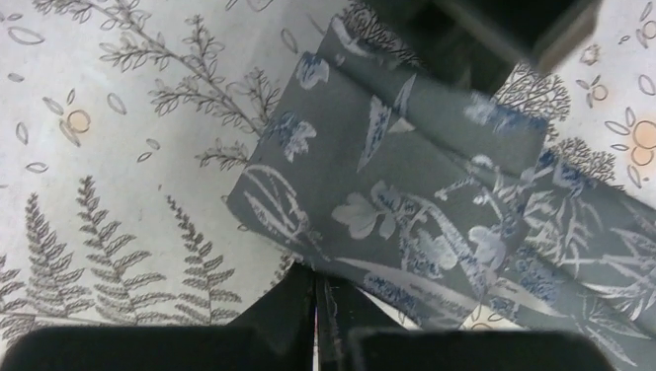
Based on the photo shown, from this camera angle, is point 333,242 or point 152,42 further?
point 152,42

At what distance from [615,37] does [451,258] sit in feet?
0.372

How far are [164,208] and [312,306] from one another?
7.9 cm

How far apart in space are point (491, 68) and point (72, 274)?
0.500ft

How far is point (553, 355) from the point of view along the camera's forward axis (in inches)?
1.27

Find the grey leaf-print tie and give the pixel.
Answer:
(411,188)

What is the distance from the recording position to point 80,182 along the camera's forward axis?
14.5 cm

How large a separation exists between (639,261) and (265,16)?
15.2 centimetres

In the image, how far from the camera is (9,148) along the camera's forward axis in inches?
5.61

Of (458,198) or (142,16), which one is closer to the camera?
(458,198)

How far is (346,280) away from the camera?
0.350ft

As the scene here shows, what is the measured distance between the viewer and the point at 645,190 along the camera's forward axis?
16.1 centimetres

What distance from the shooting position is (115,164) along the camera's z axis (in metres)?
0.146

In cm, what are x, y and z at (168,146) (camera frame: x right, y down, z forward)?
(-5.5, -1.3, 14.7)

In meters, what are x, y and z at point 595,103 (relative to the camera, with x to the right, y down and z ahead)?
(0.097, -0.030, 0.158)

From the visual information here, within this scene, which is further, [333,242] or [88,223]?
[88,223]

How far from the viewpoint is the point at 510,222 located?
0.108 metres

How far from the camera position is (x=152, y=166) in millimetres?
147
